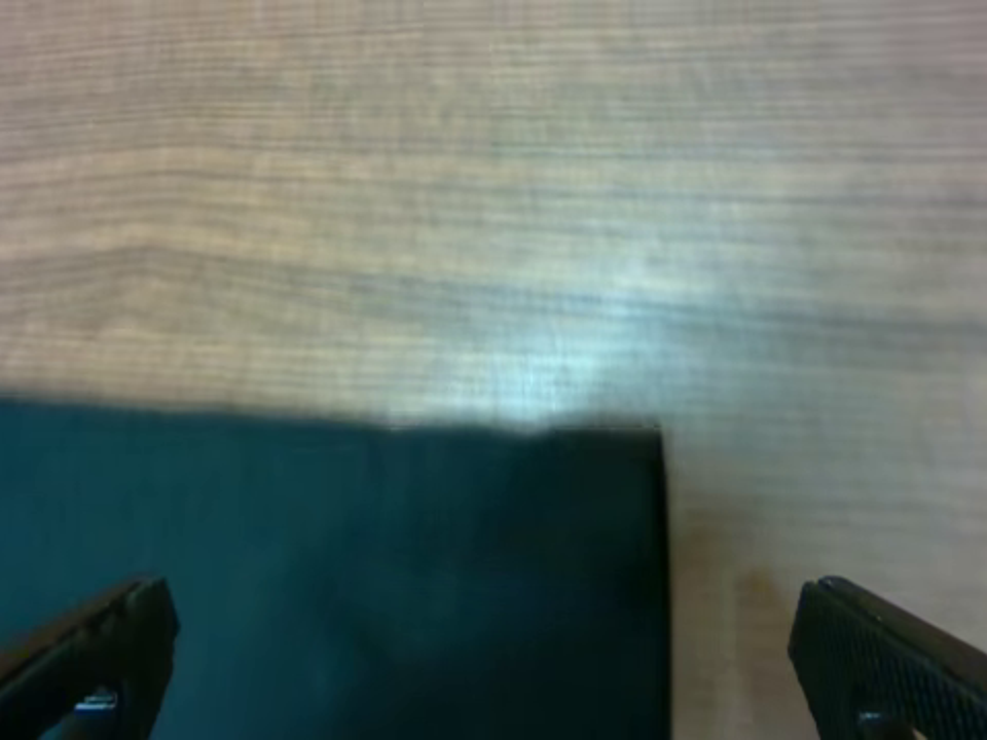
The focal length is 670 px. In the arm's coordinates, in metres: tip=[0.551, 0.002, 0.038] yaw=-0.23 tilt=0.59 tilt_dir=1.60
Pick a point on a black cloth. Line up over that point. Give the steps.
Black cloth: pixel (414, 572)
Spot straight below the gripper: (518, 568)
Gap right in the image ≈ -0.022 m
Gap up in the image ≈ -0.001 m
Image right, in the arm's axes = (cos(yaw), sin(yaw)) = (cos(-0.23), sin(-0.23)) = (0.974, -0.228)
Image up, in the arm's axes = (-sin(yaw), cos(yaw)) = (0.228, 0.974)
Move = gap right · image right + gap up · image up = -0.022 · (0.974, -0.228) + (-0.001) · (0.228, 0.974) = (-0.022, 0.004) m
New position = tip + move = (0.551, 0.002) + (-0.022, 0.004) = (0.529, 0.006) m
Distance to move = √((-0.022)² + 0.004²) = 0.022 m
Lined up already (within 0.02 m)? 0.022 ≥ 0.02, so no
